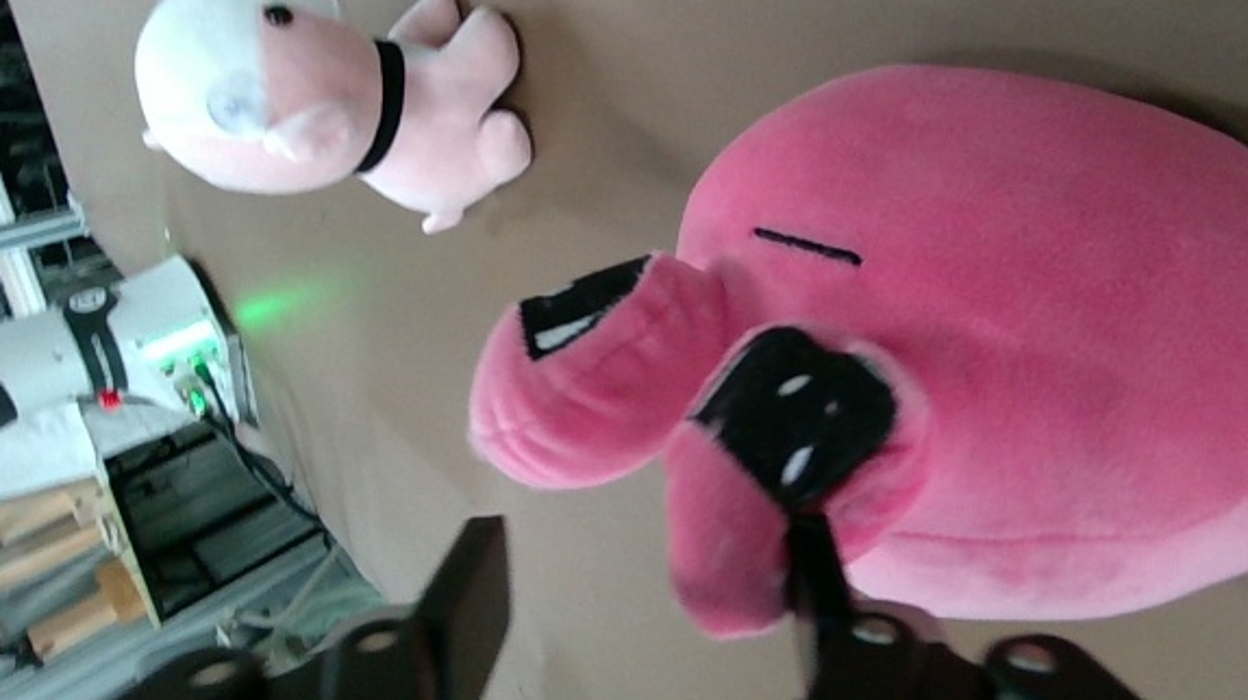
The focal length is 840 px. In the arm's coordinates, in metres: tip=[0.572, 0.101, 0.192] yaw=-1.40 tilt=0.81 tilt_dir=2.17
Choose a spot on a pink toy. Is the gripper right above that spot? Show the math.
Pink toy: at (1007, 320)
Spot straight below the gripper: (1044, 251)
Error right in the picture ~ 0.031 m, after correcting for the viewing angle (in raw pixels, the point is left of the landing spot)
Error up in the picture ~ 0.028 m, after correcting for the viewing angle (in raw pixels, the point is below the landing spot)
Picture right, in the arm's axes = (cos(yaw), sin(yaw)) = (cos(-1.40), sin(-1.40)) = (0.170, -0.985)
Picture up, in the arm's axes = (-sin(yaw), cos(yaw)) = (0.985, 0.170)
Move = error right * picture right + error up * picture up = 0.031 * (0.170, -0.985) + 0.028 * (0.985, 0.170) = (0.033, -0.026) m
New position = tip + move = (0.572, 0.101) + (0.033, -0.026) = (0.605, 0.075) m
Distance to move = sqrt(0.033**2 + (-0.026)**2) = 0.042 m
Lined up (within 0.02 m)? 0.042 >= 0.02, so no
